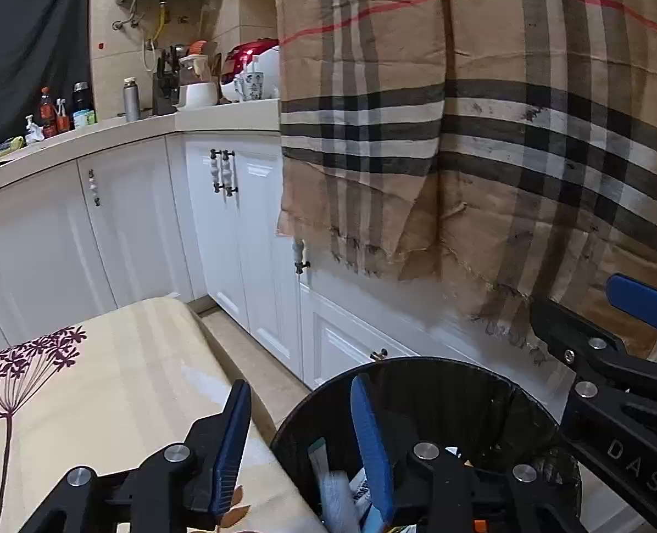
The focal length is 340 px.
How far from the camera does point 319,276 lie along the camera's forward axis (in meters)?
0.67

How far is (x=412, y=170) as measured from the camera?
1.171 feet

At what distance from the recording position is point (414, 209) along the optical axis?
36.5 centimetres

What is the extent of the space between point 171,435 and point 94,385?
8.4 centimetres

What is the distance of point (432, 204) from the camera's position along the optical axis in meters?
0.36

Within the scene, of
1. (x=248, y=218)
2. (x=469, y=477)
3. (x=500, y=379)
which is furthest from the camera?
(x=248, y=218)

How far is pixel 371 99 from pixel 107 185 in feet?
2.84

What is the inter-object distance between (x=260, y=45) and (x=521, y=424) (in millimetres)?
1182

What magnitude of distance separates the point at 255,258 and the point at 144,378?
66.4 cm

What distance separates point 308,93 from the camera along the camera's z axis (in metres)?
0.44

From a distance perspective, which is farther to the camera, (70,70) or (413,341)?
(70,70)

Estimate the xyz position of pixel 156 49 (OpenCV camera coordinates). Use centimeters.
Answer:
(-74.4, -102.7, 115.6)

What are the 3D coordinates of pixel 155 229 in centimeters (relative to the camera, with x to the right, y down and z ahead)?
(-57.4, -13.6, 102.0)

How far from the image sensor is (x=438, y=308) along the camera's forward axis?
1.570 feet

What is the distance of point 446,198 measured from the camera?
355 millimetres

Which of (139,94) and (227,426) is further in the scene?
(139,94)

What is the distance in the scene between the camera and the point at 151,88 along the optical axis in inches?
48.45

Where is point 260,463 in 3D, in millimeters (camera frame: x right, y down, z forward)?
(-35, 103, 153)

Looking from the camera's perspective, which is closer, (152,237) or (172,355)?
(172,355)

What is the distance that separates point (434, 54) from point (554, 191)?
180mm

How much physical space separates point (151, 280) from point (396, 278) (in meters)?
0.96

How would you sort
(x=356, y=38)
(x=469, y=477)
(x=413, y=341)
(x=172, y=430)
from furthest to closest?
(x=413, y=341) → (x=356, y=38) → (x=172, y=430) → (x=469, y=477)

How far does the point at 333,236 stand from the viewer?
51.0cm
